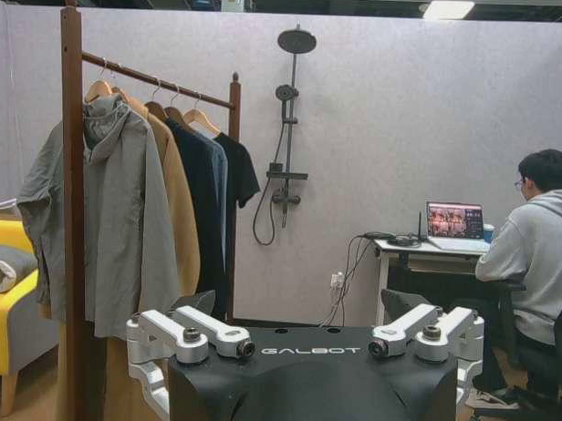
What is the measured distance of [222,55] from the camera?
242.3cm

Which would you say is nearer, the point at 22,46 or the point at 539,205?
the point at 539,205

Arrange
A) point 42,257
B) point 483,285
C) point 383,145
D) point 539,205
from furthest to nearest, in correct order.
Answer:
point 383,145 > point 483,285 > point 539,205 > point 42,257

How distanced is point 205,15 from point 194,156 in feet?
5.660

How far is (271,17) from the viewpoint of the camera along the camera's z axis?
2.383 m

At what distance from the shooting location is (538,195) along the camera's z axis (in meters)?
1.501

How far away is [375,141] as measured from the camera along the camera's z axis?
240.5 centimetres

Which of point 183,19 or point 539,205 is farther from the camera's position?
point 183,19

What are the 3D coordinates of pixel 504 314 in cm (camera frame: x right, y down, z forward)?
(92.8, 43.5, 147.9)

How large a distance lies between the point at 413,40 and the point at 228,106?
149.9 centimetres

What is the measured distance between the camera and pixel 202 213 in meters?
1.115

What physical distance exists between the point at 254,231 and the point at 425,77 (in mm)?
1530

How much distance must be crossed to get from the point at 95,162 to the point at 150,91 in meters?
1.644

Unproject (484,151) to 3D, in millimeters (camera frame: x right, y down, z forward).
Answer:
(1348, -389, 2366)

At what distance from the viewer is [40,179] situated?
1.074m

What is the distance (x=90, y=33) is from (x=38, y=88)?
569 mm

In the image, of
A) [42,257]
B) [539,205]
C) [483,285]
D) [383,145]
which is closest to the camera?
[42,257]

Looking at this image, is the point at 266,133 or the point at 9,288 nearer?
the point at 9,288

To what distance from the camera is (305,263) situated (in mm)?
2502

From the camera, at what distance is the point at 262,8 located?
453.7cm

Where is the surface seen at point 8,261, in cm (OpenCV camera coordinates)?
(-139.4, 25.9, 181.7)

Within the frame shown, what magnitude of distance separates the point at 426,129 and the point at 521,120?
0.611m

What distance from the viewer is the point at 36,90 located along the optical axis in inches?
100.95
